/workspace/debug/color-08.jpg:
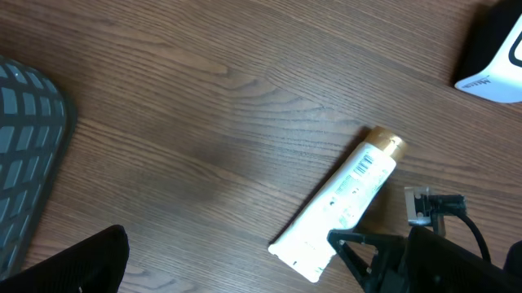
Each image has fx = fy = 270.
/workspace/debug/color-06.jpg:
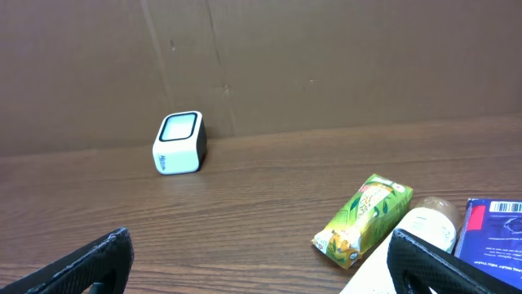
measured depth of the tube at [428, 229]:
25.8 cm.
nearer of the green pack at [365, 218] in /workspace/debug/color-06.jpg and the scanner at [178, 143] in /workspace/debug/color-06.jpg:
The green pack.
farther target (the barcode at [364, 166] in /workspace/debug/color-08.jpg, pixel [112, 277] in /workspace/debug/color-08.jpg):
The barcode at [364, 166] in /workspace/debug/color-08.jpg.
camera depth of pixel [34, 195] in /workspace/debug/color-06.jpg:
53.6 cm.
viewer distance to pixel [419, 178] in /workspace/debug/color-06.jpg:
39.6 cm.
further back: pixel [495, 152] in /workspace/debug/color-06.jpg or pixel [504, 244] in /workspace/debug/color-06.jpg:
Pixel [495, 152] in /workspace/debug/color-06.jpg.
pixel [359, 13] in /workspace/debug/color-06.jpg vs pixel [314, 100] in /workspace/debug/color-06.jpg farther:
Pixel [314, 100] in /workspace/debug/color-06.jpg.
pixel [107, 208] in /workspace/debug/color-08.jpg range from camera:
33.6 cm.
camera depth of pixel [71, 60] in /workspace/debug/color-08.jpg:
31.9 cm.
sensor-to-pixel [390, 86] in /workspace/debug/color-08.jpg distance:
35.2 cm.
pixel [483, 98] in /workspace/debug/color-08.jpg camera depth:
36.3 cm.
